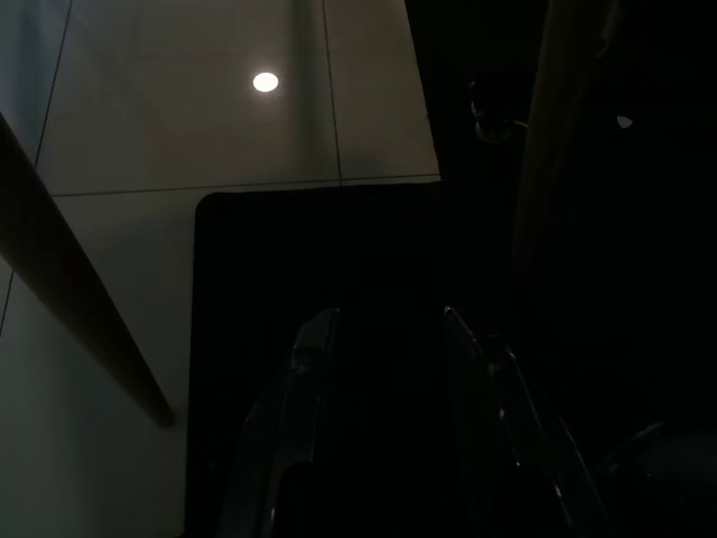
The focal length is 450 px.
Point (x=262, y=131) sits 900 millimetres from the camera.
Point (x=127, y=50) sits 967 millimetres from the camera.
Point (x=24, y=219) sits 294 millimetres from the camera.
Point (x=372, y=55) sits 980 millimetres from the camera.
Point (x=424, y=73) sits 963 millimetres from the camera.
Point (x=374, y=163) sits 882 millimetres from the camera.
